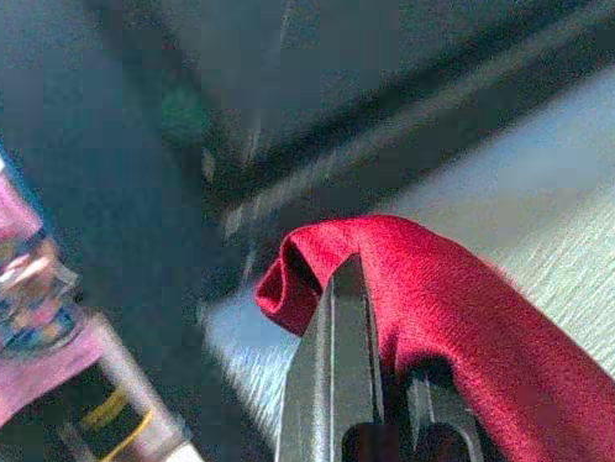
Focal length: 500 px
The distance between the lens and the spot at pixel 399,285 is 0.08 m.
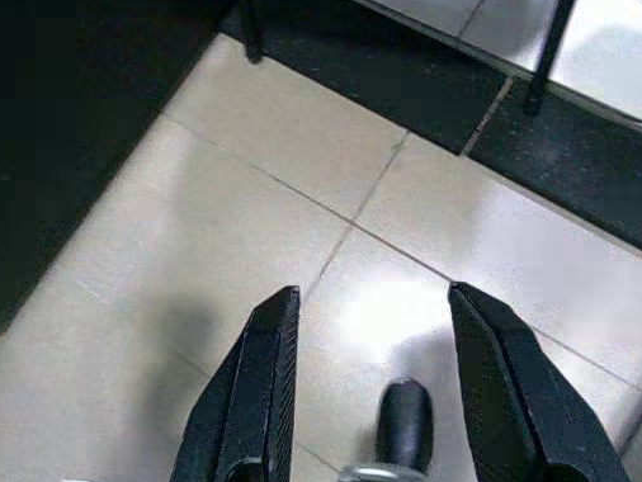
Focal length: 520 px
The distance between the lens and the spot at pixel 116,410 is 0.71 m.
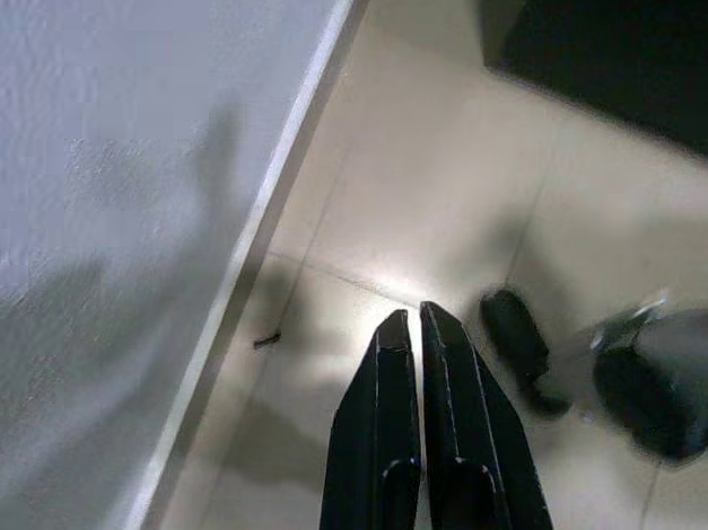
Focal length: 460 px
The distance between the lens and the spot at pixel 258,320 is 0.65 m.
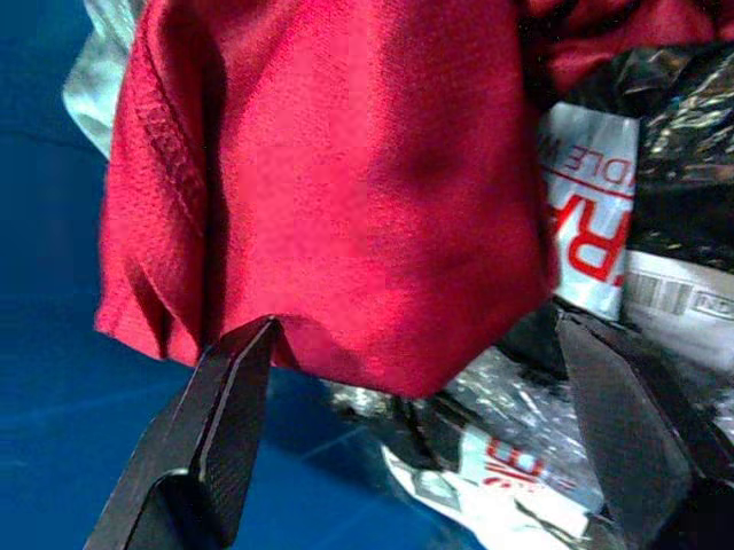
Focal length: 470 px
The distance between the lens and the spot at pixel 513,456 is 0.16 m.
